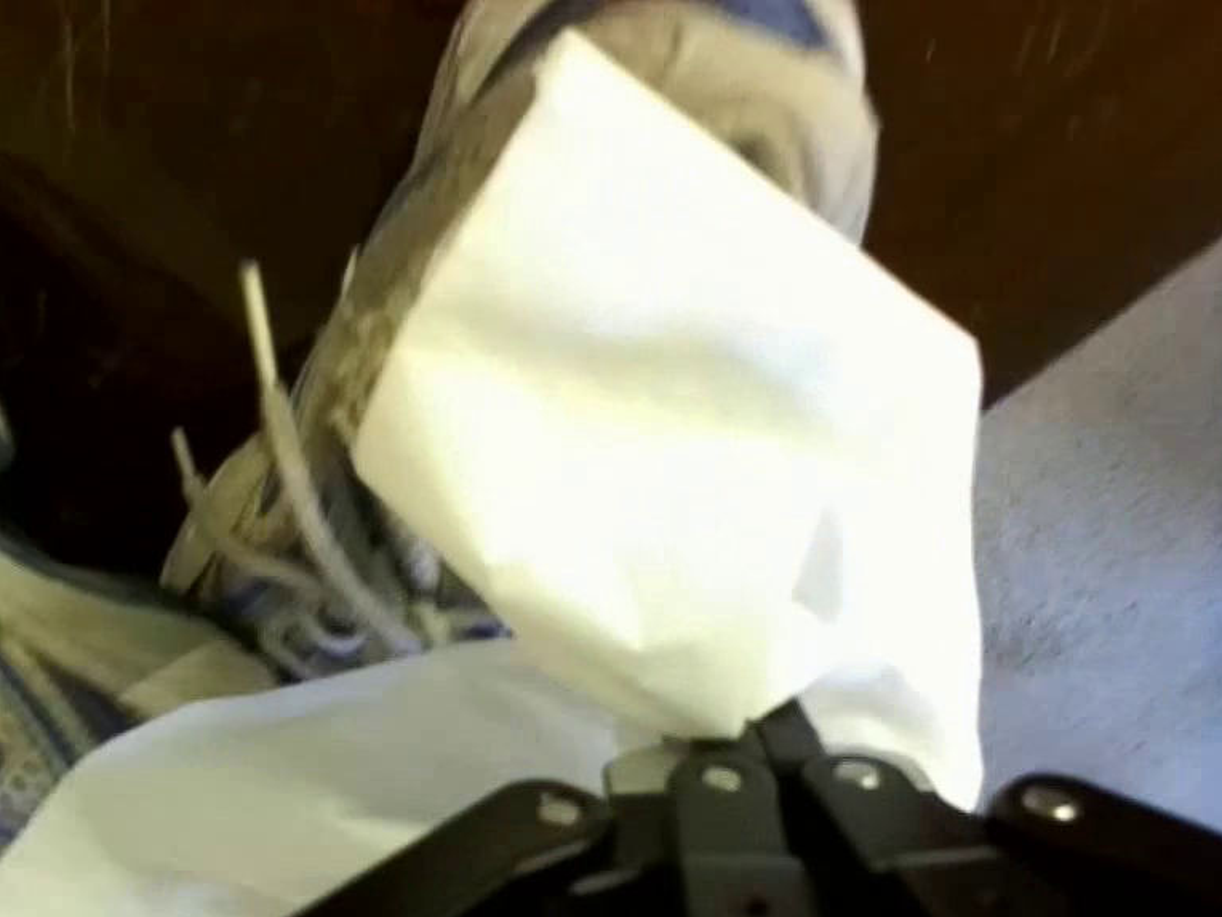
How much jaw opening does the white napkin located at x=662, y=442 require? Tell me briefly. -> The span of the white napkin located at x=662, y=442 from edge to edge is 8.7 cm.
What's the distance to the white napkin located at x=662, y=442 from the camera position? Tell me briefly. -> The white napkin located at x=662, y=442 appears at a camera distance of 14.6 cm.
